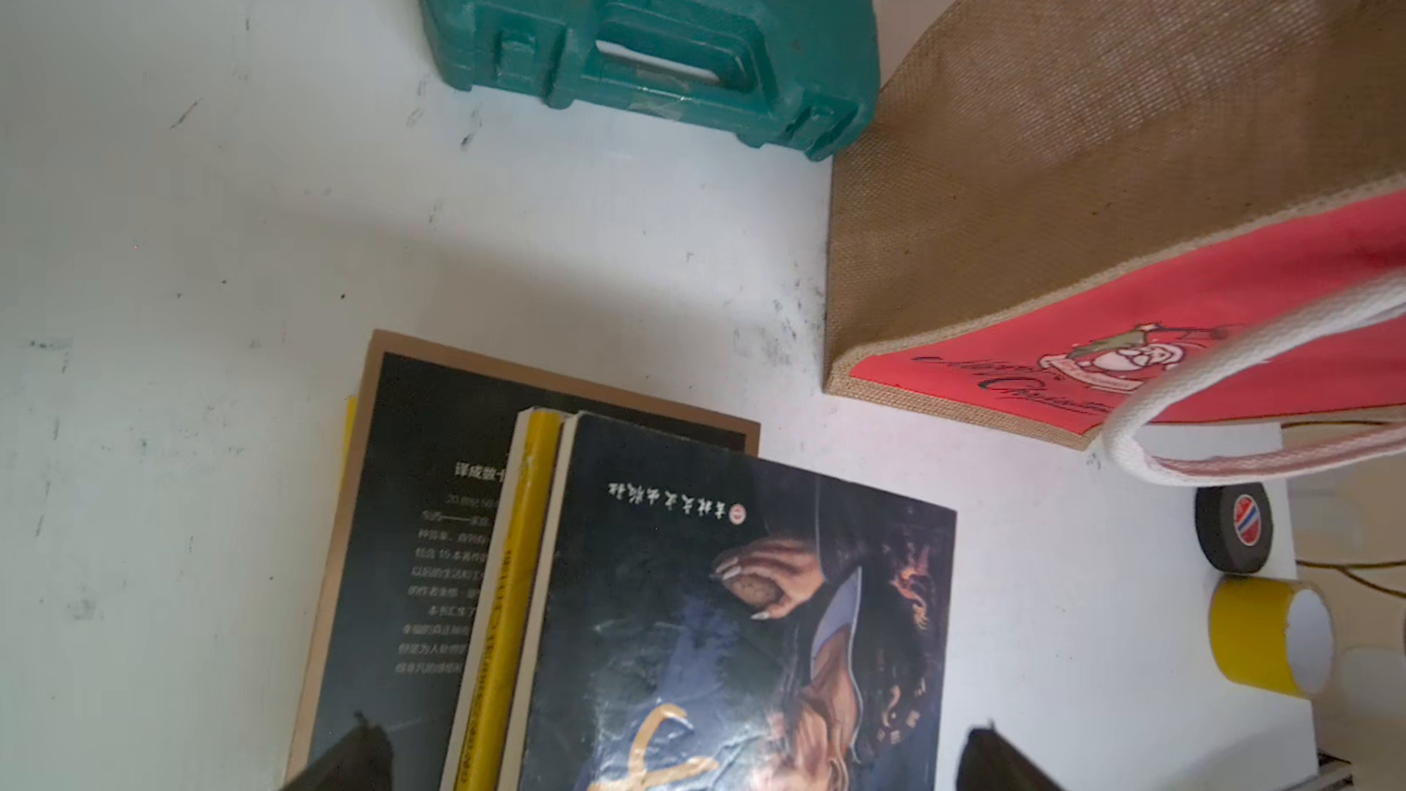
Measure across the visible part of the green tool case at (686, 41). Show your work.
Physical span ≈ 23.8 cm
Opposite edges: (429, 41), (875, 41)
Apparent span = 875 - 429 = 446 px
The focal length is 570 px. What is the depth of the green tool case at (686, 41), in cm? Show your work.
Depth = focal length · physical span / apparent span = 570 · 23.8 / 446 = 30.4 cm
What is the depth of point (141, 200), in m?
0.233
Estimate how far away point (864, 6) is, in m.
0.326
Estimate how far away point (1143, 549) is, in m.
0.473
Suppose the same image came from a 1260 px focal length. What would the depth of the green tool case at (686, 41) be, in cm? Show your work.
Depth = focal length · physical span / apparent span = 1260 · 23.8 / 446 = 67.2 cm
